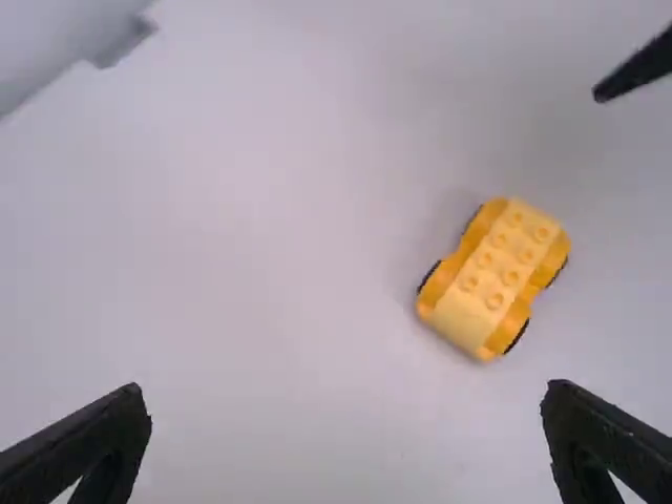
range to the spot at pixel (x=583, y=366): 23.6 centimetres.
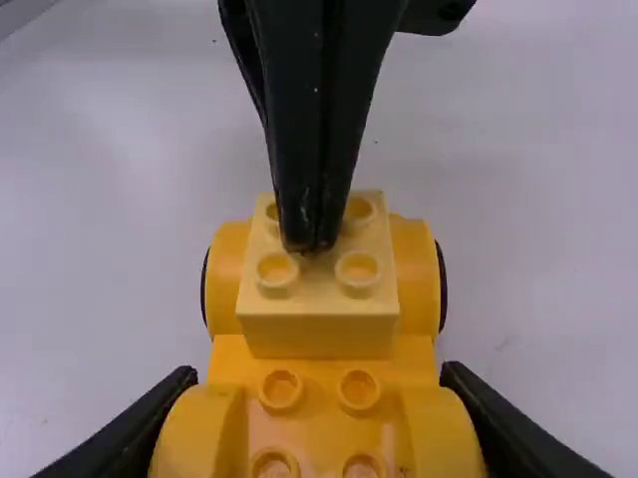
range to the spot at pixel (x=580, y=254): 12.8 centimetres.
